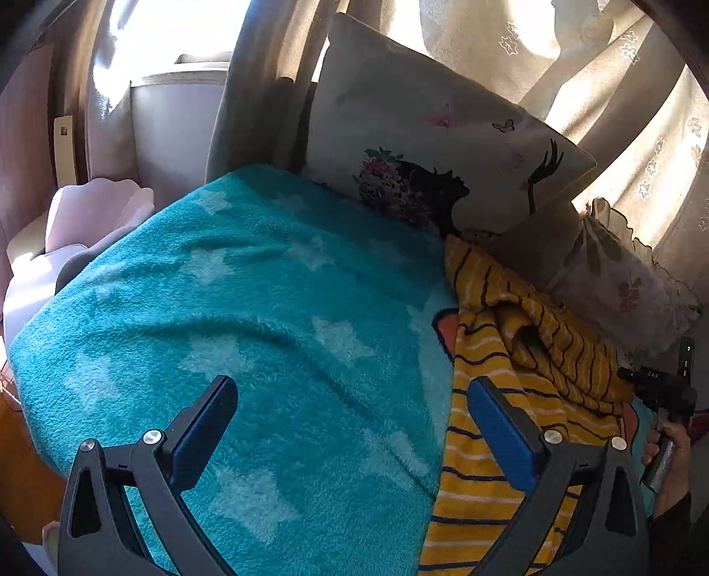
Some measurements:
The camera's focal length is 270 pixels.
Measured from the camera, the closer of point (190, 188) and point (236, 434) is point (236, 434).
Of point (217, 502) and point (517, 160), the shallower in depth is point (217, 502).
In camera coordinates, point (493, 511) has a depth of 14 cm.
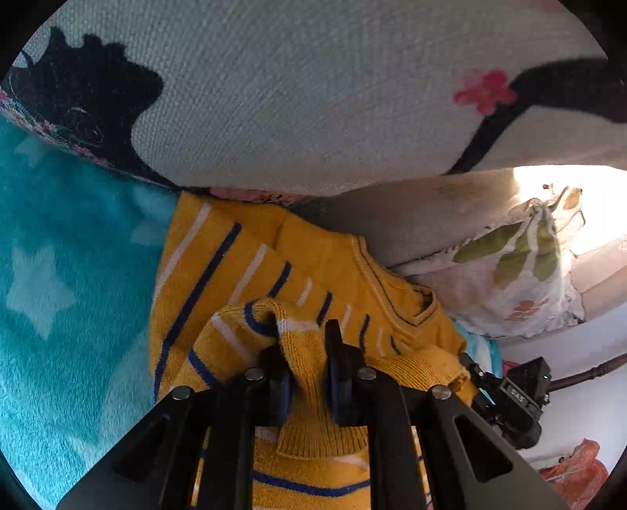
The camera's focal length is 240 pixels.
Measured from the camera, the closer of point (338, 241) and point (202, 175) is point (202, 175).
Of point (454, 97) and point (248, 152), the shallower in depth is point (454, 97).
In camera coordinates, point (266, 132) has a depth of 6 cm.
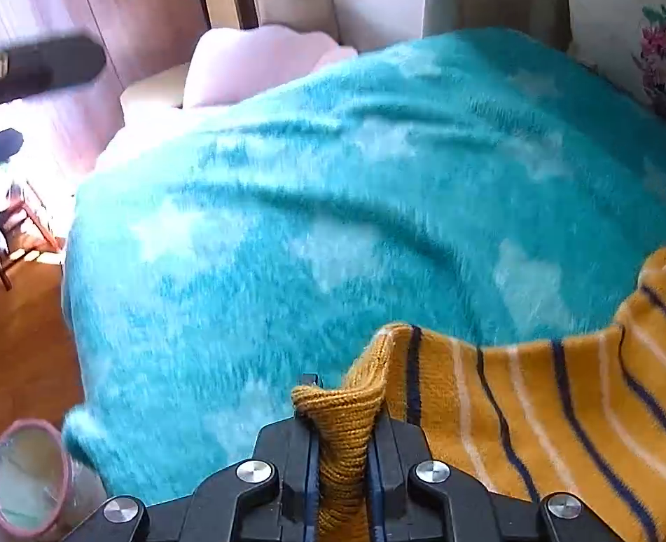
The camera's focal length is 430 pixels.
Measured from the camera, the closer of point (359, 428) and point (644, 123) is point (359, 428).
Of point (372, 174) and point (344, 266), the shallower in depth is point (344, 266).
In camera coordinates, point (233, 143) has a depth of 30 cm.
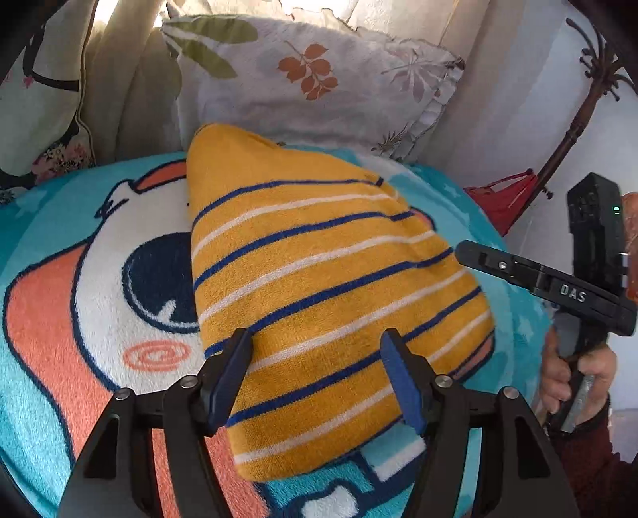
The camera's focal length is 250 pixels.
Measured from the camera, the closer of point (494, 117) and point (162, 222) is point (162, 222).
Of point (251, 101) and point (390, 457), the shallower in depth is point (390, 457).
In camera coordinates, point (194, 278) has a depth of 14 cm.
